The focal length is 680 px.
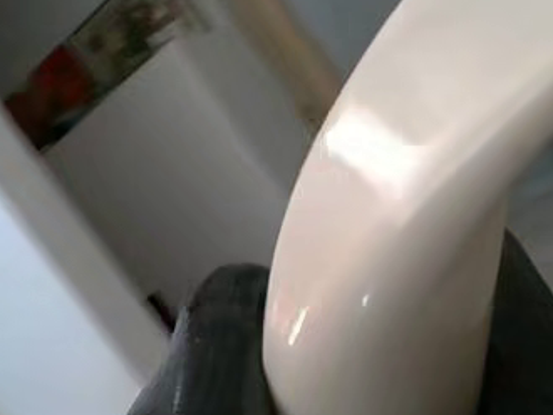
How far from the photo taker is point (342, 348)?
58 mm

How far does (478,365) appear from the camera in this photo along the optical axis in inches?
2.44

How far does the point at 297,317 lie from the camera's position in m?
0.061

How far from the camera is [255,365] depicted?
0.066 metres

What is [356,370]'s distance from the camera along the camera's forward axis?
0.058m

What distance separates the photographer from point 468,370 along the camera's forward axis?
61 millimetres

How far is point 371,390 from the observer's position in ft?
0.191

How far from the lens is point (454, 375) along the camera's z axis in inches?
2.35
